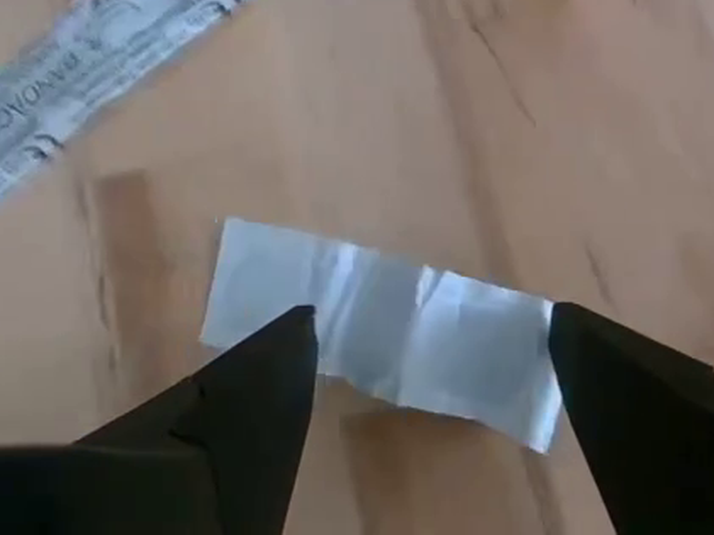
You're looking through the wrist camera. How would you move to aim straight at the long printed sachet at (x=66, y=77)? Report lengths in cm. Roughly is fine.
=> 9 cm left and 4 cm up
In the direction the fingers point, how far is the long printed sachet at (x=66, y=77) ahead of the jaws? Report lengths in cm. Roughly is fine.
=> 4 cm
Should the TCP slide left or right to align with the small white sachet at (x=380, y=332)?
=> left
